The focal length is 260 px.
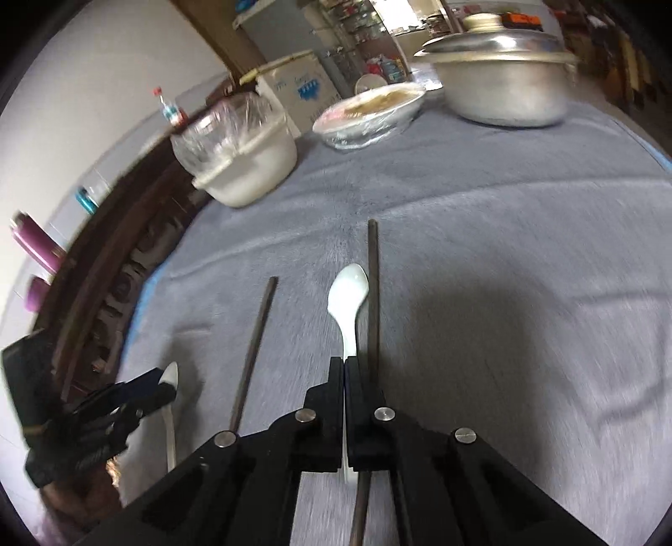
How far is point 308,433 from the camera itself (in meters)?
0.07

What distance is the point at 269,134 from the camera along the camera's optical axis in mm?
287

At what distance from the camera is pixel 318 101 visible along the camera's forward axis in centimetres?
157.9

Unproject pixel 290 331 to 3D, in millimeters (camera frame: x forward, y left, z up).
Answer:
(180, 36, -25)

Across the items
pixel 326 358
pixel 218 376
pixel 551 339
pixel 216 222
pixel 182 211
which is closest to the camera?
pixel 551 339

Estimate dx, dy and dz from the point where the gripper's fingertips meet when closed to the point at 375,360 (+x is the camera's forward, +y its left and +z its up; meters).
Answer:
(0.009, -0.018, 0.001)

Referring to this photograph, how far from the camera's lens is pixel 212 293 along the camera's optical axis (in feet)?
0.86

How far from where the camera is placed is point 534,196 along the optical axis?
14.2 cm

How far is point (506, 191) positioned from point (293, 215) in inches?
8.33

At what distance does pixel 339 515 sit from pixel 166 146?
65.4cm

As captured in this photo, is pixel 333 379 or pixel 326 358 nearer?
pixel 333 379

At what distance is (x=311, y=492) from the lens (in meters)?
0.11

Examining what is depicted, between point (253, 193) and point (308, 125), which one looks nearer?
point (253, 193)

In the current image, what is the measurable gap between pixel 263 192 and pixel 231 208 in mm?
91

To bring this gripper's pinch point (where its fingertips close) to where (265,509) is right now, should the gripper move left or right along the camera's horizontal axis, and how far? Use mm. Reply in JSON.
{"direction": "left", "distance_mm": 18}

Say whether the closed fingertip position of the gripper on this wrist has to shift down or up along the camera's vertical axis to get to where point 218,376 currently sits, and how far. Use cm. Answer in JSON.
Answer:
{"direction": "down", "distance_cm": 3.0}

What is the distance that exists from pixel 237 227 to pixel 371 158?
0.652 ft

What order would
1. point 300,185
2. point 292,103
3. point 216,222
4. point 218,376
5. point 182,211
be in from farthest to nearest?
point 292,103 → point 182,211 → point 216,222 → point 300,185 → point 218,376

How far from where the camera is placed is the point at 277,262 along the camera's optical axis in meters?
0.23

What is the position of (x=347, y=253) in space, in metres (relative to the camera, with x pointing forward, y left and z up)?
(0.196, -0.005, 0.033)

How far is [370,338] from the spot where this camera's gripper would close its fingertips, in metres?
0.03

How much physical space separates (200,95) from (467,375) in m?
2.30

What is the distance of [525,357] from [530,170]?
164 millimetres

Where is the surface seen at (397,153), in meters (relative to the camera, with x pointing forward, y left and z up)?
(0.251, -0.063, 0.159)

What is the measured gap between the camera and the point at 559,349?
92mm

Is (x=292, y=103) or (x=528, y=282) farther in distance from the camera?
(x=292, y=103)

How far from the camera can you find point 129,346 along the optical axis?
0.33 m
